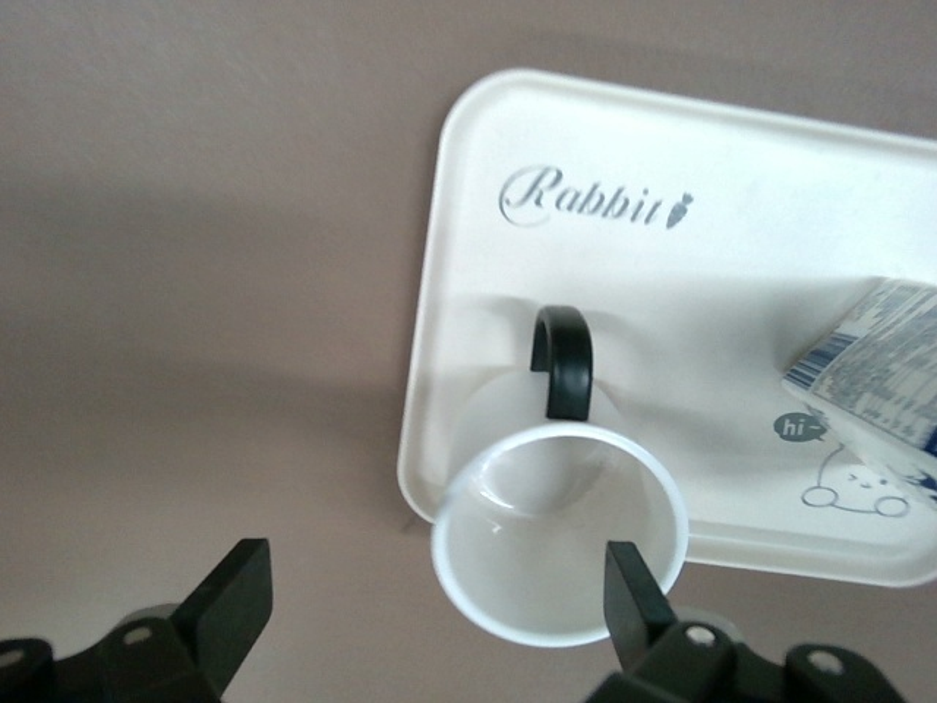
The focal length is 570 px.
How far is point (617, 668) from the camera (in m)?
0.34
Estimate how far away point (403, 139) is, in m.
0.25
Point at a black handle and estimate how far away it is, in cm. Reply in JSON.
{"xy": [561, 330], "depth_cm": 21.1}
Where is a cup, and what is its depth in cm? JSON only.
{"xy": [551, 482], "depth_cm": 29.3}
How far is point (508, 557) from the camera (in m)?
0.26
